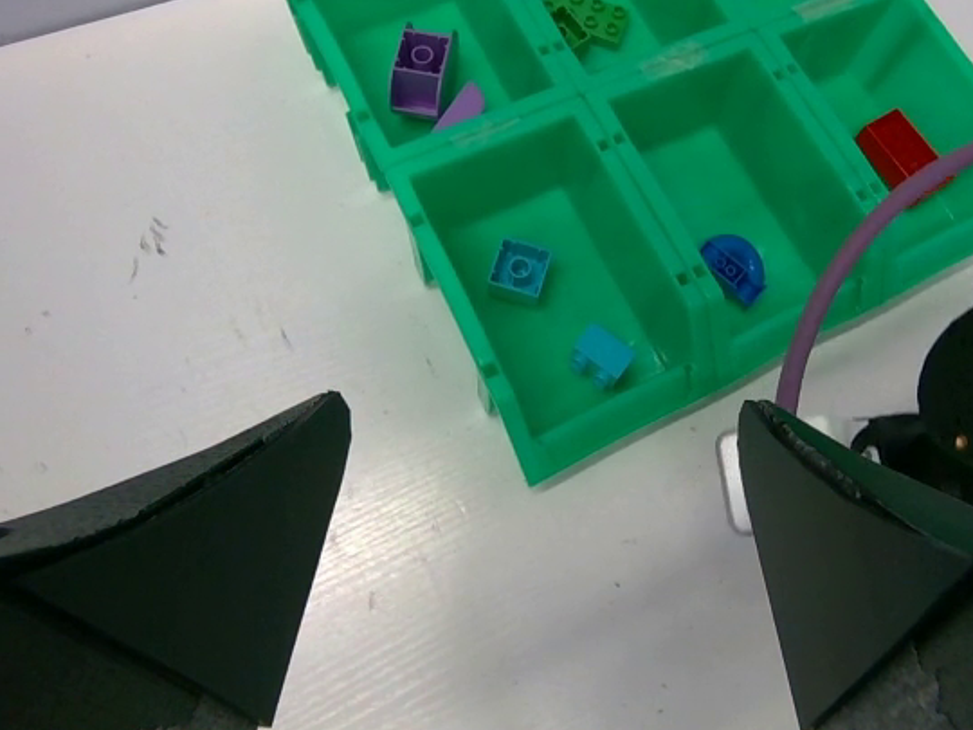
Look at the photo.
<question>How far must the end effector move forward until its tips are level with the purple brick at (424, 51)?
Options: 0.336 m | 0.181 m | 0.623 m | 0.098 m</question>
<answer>0.336 m</answer>
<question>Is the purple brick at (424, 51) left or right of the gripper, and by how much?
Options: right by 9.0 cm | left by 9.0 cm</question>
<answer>left by 9.0 cm</answer>
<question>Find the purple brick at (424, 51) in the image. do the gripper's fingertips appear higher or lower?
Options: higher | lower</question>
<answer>lower</answer>
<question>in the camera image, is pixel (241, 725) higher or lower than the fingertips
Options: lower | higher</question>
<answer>lower</answer>
